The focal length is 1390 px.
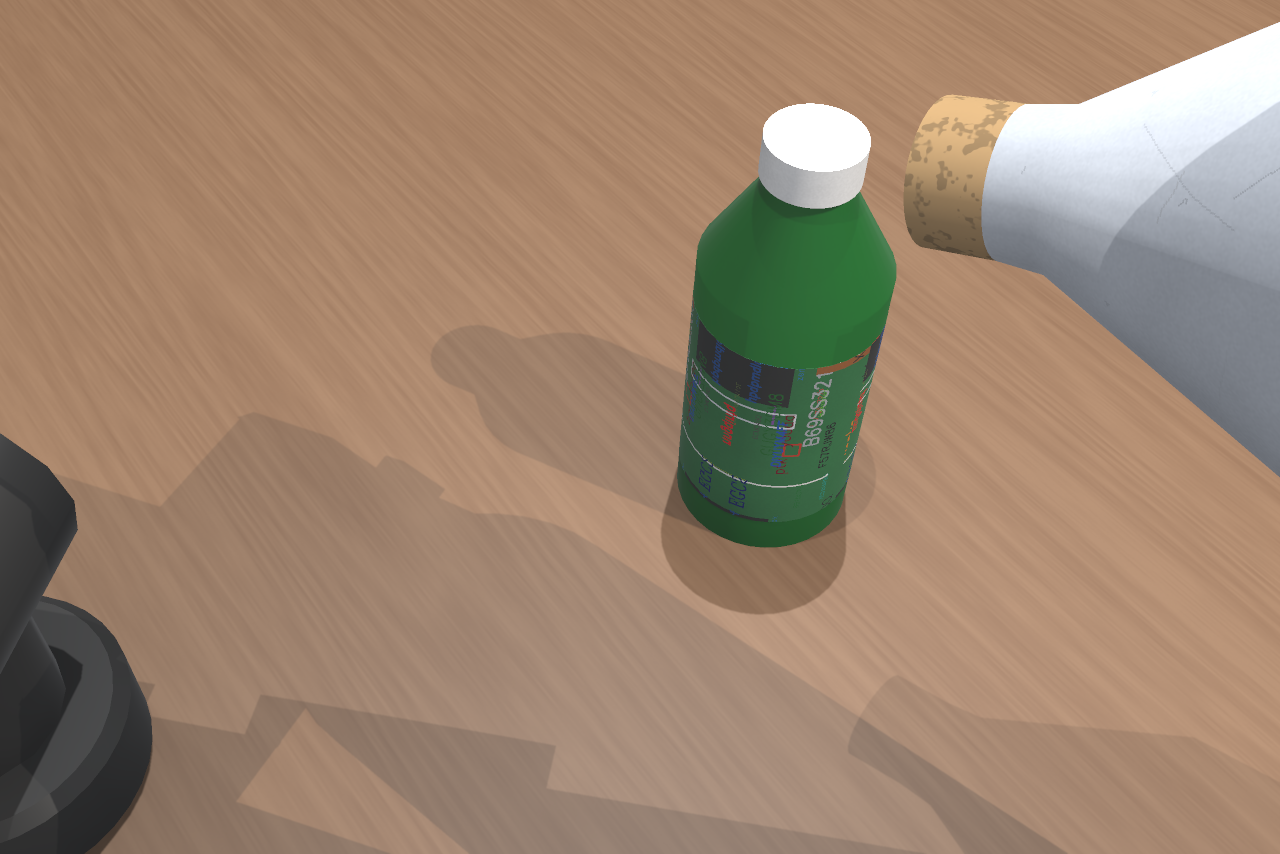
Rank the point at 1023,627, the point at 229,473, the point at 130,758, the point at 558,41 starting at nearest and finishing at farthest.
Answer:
the point at 130,758, the point at 1023,627, the point at 229,473, the point at 558,41

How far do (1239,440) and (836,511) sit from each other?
260mm

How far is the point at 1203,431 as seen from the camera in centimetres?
52.4

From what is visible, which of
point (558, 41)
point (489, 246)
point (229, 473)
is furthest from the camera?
point (558, 41)

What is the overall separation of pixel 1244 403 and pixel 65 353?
1.451 feet

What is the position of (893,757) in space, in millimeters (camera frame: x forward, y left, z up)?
(433, -79, -103)

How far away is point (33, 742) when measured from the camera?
0.383 m

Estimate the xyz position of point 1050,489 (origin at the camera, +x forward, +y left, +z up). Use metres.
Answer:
(0.504, -0.148, -0.023)

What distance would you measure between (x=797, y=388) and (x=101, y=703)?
8.71 inches

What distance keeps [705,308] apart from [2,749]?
9.10 inches

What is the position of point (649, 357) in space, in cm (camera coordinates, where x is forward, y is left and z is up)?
(53.9, -0.4, 2.7)

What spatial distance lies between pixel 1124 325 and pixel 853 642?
0.238 meters

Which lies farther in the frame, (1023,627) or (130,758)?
(1023,627)

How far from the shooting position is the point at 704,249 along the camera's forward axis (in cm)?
41.7

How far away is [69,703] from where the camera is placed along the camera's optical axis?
39.6 centimetres

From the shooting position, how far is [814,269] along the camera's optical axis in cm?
39.5

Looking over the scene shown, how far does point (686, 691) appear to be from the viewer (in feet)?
1.460

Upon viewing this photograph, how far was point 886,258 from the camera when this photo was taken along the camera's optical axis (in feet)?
1.352

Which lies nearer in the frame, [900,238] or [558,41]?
[900,238]

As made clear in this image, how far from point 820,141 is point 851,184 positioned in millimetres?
15

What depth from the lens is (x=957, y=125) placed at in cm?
25.9

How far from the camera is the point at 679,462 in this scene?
0.491m

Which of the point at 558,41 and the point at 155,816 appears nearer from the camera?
the point at 155,816
